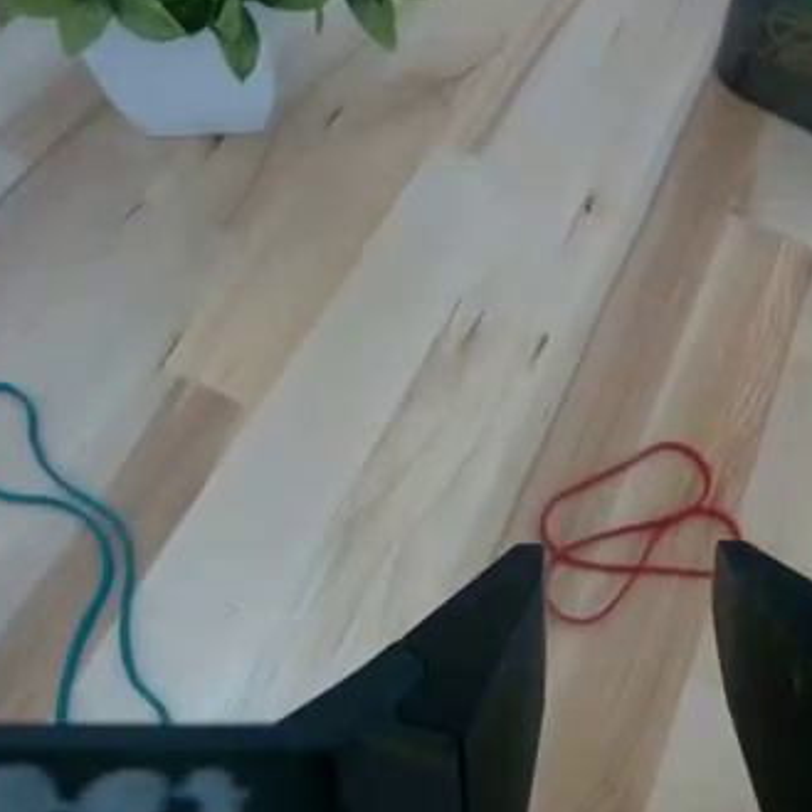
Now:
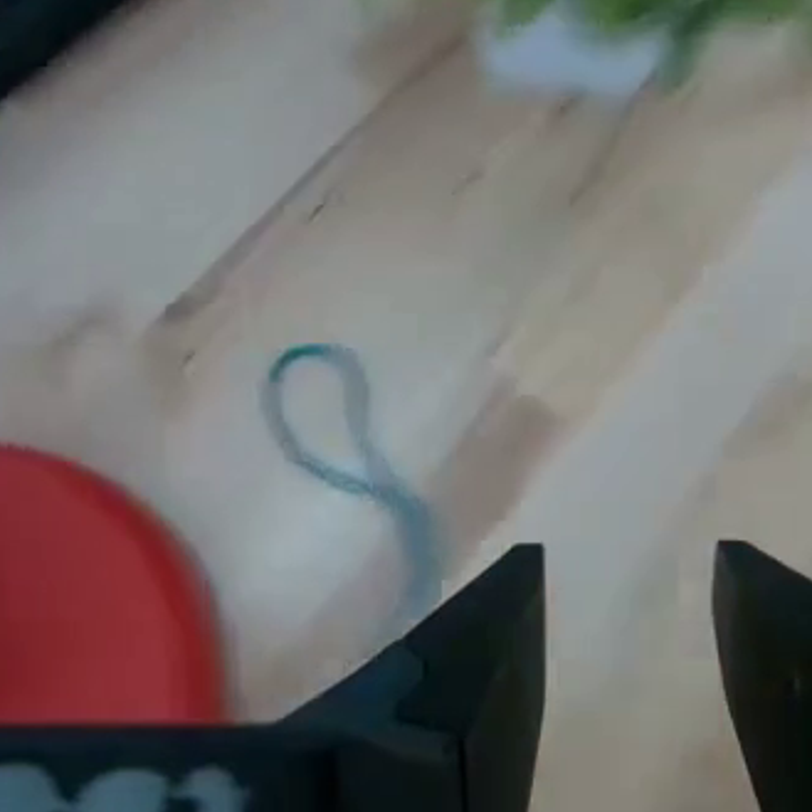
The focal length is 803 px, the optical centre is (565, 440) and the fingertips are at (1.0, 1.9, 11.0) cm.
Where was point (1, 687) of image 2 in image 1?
out of view
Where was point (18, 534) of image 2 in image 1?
out of view
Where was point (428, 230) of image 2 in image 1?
[87, 267]
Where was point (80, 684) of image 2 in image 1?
out of view
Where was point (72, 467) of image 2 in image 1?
out of view
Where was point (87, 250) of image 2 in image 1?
out of view
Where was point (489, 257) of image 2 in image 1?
[151, 281]
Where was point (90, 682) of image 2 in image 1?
out of view
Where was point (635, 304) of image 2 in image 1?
[298, 295]
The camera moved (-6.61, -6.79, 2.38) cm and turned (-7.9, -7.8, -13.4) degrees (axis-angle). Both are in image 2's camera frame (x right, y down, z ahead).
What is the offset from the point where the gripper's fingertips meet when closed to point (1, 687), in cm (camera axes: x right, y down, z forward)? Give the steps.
Match in image 1: out of view, so can't triangulate
Depth ~ 20.5 cm
Right of the camera ~ -14.6 cm
Down from the camera ~ 6.4 cm
Offset = (right, down, depth) - fingertips = (-14.6, 6.4, 20.5) - (1.0, 1.9, 11.0) = (-15.6, 4.5, 9.5) cm
Is that point where the fingertips would close? no
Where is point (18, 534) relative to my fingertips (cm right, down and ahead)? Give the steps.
Match in image 1: out of view, so can't triangulate
Depth ~ 21.6 cm
Right of the camera ~ -14.9 cm
Down from the camera ~ 2.6 cm
Offset = (right, down, depth) - fingertips = (-14.9, 2.6, 21.6) - (1.0, 1.9, 11.0) = (-15.9, 0.7, 10.6) cm
Is that point where the fingertips would close? no
